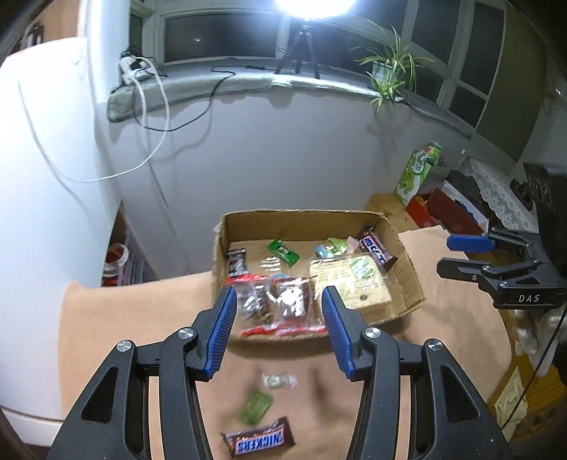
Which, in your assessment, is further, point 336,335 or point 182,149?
point 182,149

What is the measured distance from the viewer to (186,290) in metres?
0.27

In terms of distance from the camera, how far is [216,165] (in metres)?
0.58

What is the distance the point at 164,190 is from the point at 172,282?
0.42 meters

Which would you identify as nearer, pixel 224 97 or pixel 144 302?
pixel 144 302

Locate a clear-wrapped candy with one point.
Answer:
[280,380]

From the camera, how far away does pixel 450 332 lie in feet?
0.83

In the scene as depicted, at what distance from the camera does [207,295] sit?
0.27m

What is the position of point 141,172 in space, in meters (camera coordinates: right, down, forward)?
(-0.393, -0.177, 0.513)

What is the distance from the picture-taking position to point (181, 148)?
0.51 m

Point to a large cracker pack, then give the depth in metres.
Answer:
(349, 280), 0.261 metres

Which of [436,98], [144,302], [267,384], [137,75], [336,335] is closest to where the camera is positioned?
[336,335]

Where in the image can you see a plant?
(390,71)

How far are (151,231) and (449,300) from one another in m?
0.87

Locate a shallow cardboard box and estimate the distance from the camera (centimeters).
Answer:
(305,218), 31.1 centimeters

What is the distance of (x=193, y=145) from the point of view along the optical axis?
1.692 feet

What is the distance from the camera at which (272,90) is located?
1.507ft

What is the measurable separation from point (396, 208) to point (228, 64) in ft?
2.98

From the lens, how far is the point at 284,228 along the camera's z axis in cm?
31.9

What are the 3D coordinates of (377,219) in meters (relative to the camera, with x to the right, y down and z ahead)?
(0.159, -0.025, 0.328)

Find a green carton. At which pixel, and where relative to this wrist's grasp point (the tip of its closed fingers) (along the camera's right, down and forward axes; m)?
(418, 173), offset (0.582, -0.290, 0.621)

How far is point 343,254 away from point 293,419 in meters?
0.22

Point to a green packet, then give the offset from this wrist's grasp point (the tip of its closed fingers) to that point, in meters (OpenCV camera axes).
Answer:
(257, 409), offset (-0.024, 0.156, 0.051)
